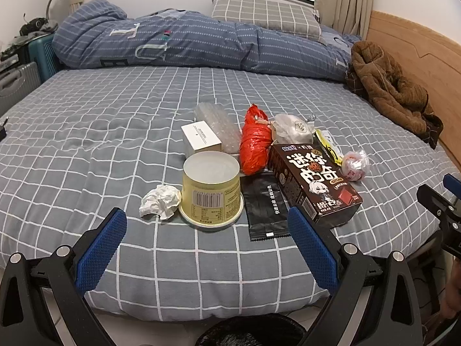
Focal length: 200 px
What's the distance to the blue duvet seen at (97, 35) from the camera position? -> It's roughly 29.8 inches from the lens.
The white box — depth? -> That's 11.1 inches.
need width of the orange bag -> My estimate is 2.0 inches.
